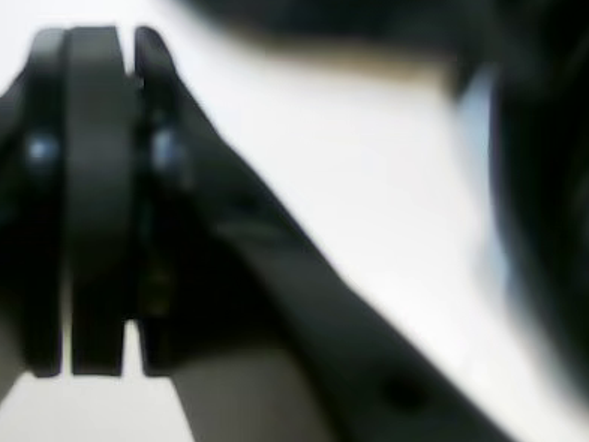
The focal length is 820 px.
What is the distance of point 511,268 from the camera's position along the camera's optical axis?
0.22 metres

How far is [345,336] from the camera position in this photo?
0.240ft

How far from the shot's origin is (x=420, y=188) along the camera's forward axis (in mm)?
208

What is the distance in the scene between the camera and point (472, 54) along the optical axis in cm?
20.5

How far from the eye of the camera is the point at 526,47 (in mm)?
210

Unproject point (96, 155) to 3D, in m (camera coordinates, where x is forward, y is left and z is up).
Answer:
(0.091, 0.022, 0.007)

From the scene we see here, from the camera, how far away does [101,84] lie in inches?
3.86

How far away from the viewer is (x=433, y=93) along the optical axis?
0.21 metres

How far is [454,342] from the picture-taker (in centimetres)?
21.8

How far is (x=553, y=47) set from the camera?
0.22m

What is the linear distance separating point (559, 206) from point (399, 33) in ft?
0.20

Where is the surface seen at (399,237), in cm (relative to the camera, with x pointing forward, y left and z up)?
(20.8, -2.3, -0.3)

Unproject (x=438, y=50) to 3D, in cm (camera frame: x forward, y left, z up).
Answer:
(20.1, -3.2, 4.0)
